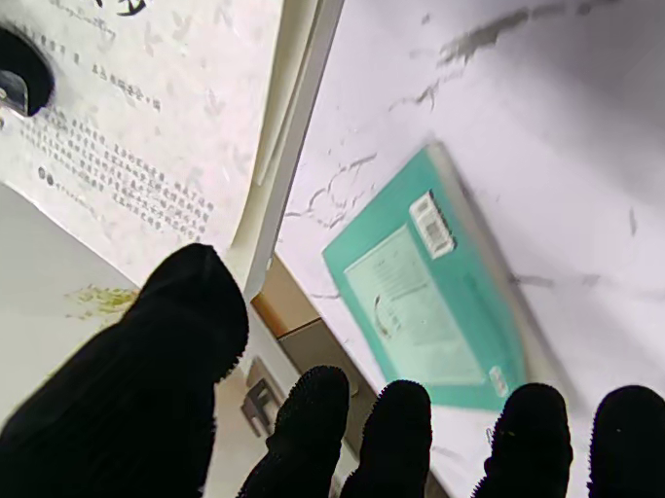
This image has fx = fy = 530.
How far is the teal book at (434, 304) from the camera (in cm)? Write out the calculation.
Physical size: about 14.3 cm
Edge pixels: (377, 193), (488, 408)
Apparent size = sqrt((488 - 377)^2 + (408 - 193)^2) = 242 px
Distance = focal length * physical size / apparent size = 530 * 14.3 / 242 = 31.3 cm
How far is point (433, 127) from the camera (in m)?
0.252
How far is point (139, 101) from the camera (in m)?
0.150
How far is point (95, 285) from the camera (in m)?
0.798
